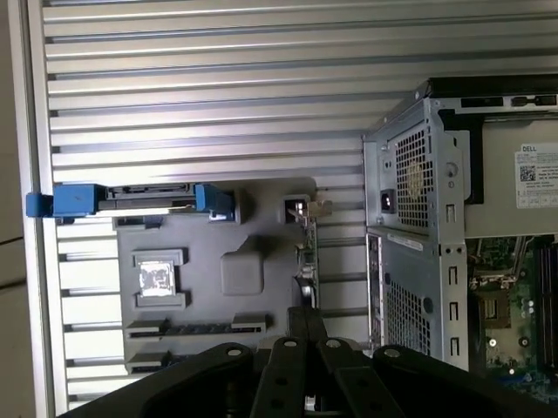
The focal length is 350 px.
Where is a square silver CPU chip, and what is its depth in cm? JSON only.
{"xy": [158, 282], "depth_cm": 36.1}
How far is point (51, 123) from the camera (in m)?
0.375
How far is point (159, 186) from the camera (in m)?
0.223
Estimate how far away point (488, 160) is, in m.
0.223
